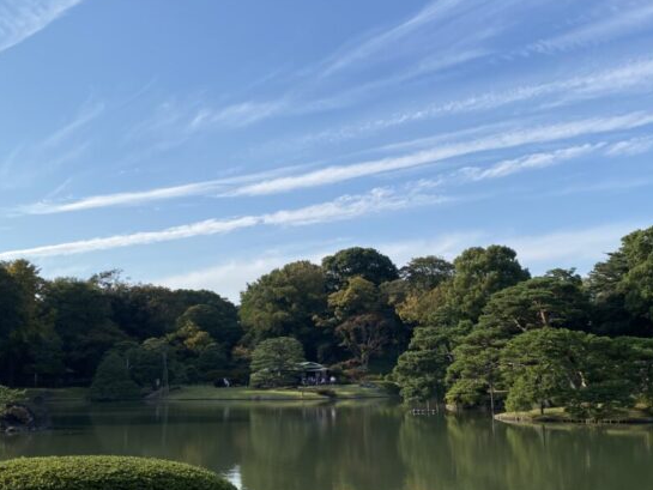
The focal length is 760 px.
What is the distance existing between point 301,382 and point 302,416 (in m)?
14.9

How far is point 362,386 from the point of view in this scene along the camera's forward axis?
4561 centimetres

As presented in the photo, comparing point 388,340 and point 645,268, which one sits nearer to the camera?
point 645,268

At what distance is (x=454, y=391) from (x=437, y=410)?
304cm

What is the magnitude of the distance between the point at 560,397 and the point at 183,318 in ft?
114

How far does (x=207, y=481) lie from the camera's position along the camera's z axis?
646 cm

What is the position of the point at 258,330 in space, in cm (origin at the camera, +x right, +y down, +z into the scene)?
(-477, 596, 5265)

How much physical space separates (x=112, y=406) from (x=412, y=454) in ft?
84.5

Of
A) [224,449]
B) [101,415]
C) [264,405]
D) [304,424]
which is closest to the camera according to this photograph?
[224,449]

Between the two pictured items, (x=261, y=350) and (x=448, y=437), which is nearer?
(x=448, y=437)

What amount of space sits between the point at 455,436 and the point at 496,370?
320 inches

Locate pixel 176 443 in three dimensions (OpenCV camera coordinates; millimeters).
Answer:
(-4209, 5596, 21058)

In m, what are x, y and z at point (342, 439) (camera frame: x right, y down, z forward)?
(0.46, 5.81, 22.53)

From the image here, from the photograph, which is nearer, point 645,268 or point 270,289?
point 645,268

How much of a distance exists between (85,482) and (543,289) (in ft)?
89.6

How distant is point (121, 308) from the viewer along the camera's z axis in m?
56.7

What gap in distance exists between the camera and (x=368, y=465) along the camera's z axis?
16609 mm

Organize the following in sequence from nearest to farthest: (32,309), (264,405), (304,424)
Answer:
1. (304,424)
2. (264,405)
3. (32,309)

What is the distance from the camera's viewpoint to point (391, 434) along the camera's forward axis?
2345 cm

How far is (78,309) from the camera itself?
51.3 m

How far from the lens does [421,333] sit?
35.6 m

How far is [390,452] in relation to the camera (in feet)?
62.0

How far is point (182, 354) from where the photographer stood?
5201 centimetres
